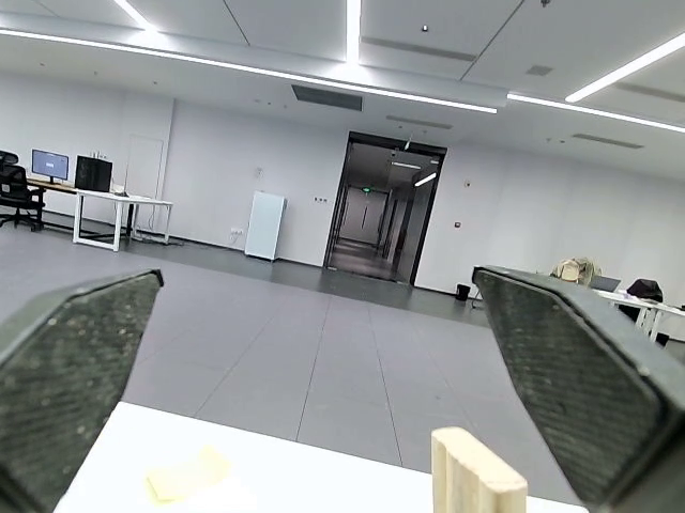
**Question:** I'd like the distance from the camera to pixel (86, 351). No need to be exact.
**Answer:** Roughly 7 cm.

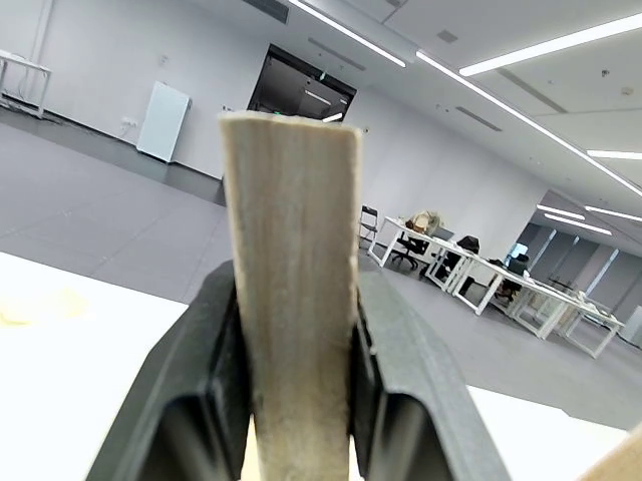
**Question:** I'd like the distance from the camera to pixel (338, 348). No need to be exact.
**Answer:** Roughly 6 cm.

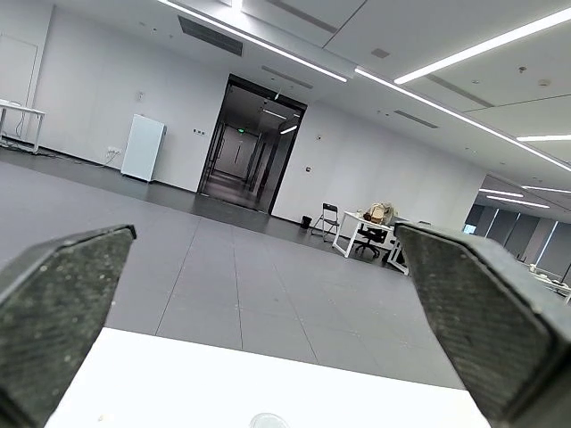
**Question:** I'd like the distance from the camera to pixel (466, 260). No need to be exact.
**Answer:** Roughly 6 cm.

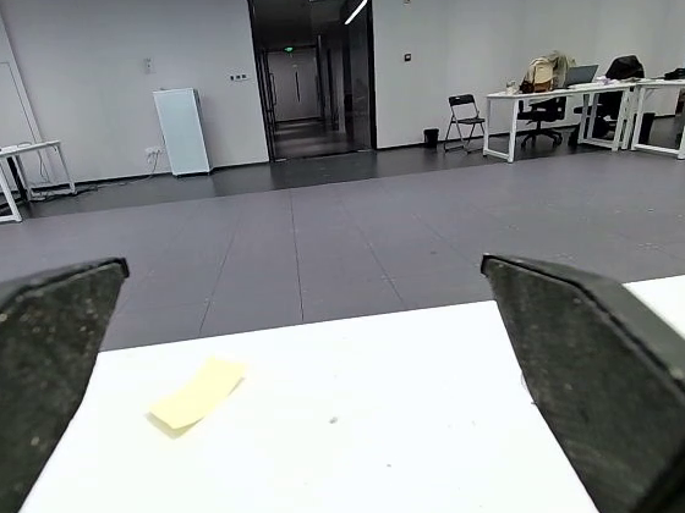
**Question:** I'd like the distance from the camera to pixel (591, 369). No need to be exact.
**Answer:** Roughly 6 cm.

